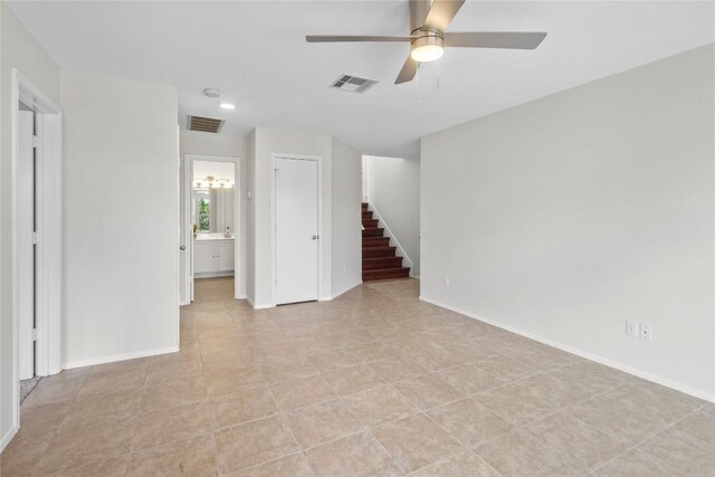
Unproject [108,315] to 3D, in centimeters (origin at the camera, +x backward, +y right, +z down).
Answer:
(-313, -218, 67)

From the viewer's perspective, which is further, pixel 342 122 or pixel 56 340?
pixel 342 122

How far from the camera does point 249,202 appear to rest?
5316mm

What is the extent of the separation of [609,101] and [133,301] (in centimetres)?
453

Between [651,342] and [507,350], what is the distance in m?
1.11

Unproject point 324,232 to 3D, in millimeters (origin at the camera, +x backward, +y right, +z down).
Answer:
(-5434, -500, -85)

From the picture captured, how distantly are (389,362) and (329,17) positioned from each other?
2.68 metres

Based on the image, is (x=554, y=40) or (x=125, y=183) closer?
(x=554, y=40)

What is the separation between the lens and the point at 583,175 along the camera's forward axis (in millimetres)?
3277

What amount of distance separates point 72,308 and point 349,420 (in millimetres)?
2530

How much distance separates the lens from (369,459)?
1885mm

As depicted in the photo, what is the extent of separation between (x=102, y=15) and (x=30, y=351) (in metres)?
2.53

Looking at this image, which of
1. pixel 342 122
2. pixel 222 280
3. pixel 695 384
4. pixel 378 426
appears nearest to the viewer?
pixel 378 426

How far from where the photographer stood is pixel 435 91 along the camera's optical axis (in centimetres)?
348

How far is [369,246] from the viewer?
799 cm

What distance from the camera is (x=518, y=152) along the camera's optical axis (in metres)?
3.91

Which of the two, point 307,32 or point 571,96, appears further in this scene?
point 571,96

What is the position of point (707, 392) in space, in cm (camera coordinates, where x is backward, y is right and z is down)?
(-253, 247, 109)

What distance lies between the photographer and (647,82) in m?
2.83

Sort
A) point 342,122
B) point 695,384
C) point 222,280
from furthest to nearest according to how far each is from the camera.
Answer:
point 222,280 > point 342,122 > point 695,384

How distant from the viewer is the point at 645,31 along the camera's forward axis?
2.36m

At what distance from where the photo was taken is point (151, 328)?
3.30 meters

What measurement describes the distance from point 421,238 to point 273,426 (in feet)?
12.6
